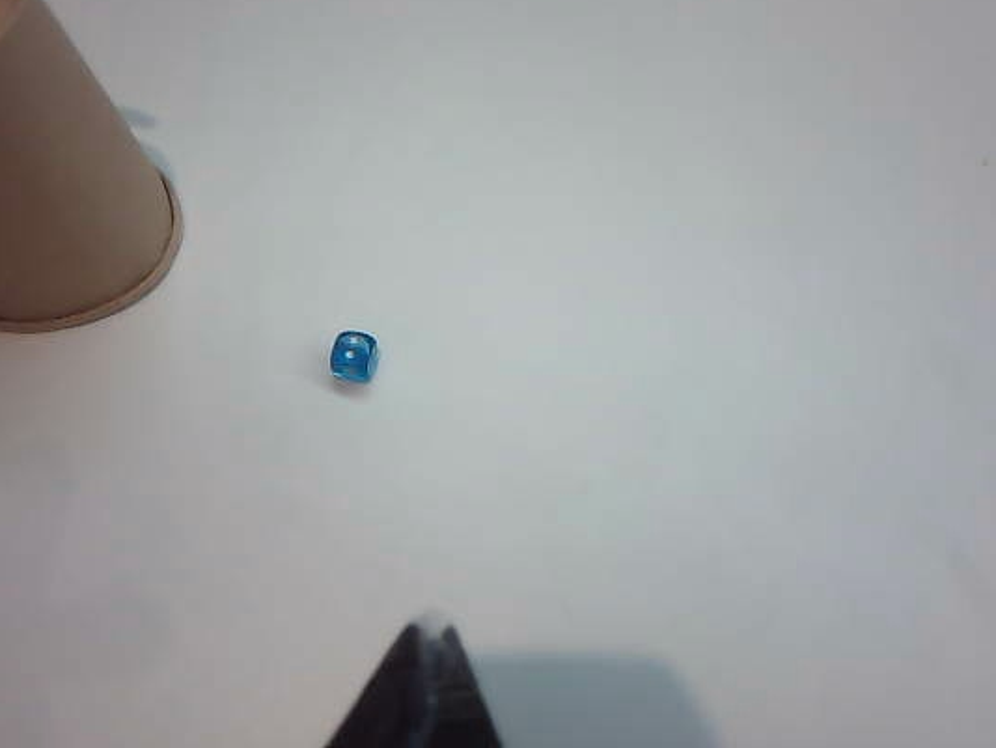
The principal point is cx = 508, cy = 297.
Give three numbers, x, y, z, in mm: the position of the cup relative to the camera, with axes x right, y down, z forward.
[-123, -32, 216]
